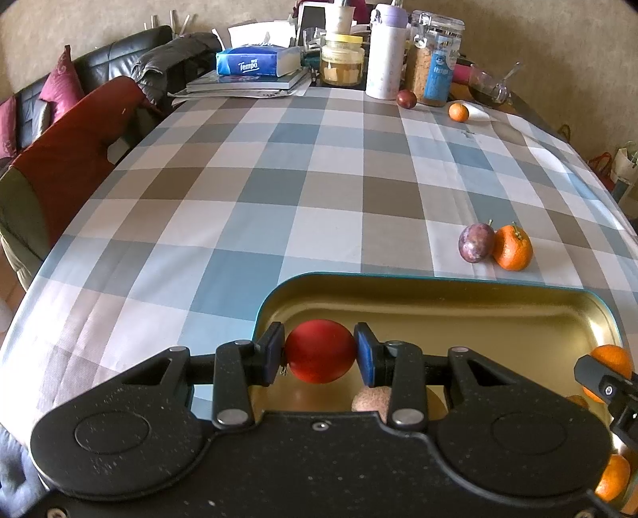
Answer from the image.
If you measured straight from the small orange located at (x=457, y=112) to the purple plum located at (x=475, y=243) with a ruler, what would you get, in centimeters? About 34.4 cm
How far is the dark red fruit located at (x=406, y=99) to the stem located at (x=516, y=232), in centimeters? About 34.0 cm
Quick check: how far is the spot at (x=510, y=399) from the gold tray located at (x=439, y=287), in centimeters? About 14.3 cm
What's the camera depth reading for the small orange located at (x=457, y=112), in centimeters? About 43.7 cm
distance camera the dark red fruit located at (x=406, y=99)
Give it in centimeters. About 44.7 cm
